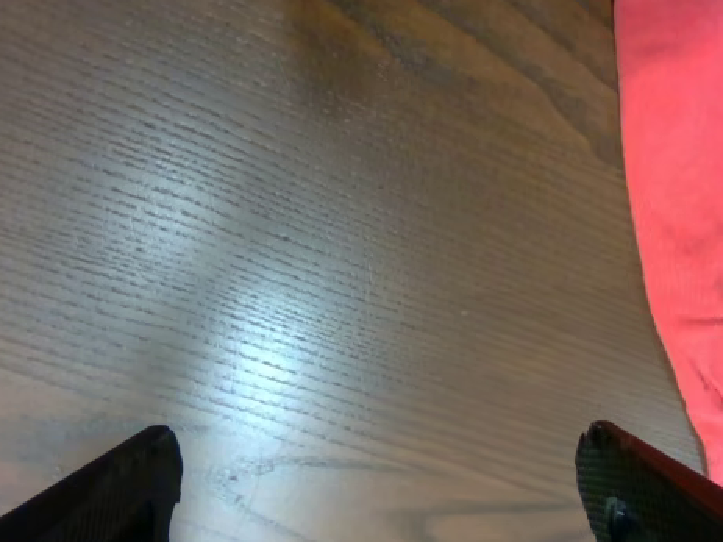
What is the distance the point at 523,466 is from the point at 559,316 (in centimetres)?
9.9

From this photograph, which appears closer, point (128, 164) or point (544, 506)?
point (128, 164)

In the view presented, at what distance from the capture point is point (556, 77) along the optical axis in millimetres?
181

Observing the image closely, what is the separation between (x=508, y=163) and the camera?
0.640 ft

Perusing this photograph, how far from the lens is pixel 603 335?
0.785 feet

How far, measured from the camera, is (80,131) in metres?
0.176

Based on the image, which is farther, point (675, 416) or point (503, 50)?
point (675, 416)

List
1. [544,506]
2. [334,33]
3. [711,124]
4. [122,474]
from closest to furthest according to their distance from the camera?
[122,474] → [334,33] → [711,124] → [544,506]

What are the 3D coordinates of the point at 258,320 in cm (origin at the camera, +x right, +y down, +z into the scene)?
(-4.4, 2.1, 21.8)

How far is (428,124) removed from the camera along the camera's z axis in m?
0.185

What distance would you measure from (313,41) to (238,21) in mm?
25

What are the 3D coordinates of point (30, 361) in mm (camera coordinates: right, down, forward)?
(-139, 38, 217)

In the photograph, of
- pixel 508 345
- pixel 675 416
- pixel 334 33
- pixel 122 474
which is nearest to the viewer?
pixel 122 474

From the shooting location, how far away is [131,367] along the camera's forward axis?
8.79 inches

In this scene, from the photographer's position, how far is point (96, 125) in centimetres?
17.6

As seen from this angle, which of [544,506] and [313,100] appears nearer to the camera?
[313,100]

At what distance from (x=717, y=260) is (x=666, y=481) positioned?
202 mm

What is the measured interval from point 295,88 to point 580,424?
0.221 metres

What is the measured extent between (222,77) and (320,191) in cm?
5.2

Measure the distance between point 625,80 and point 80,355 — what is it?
9.59 inches

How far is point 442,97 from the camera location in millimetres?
181

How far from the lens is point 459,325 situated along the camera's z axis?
0.229m

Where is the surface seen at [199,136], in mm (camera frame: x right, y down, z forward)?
(-57, -47, 181)
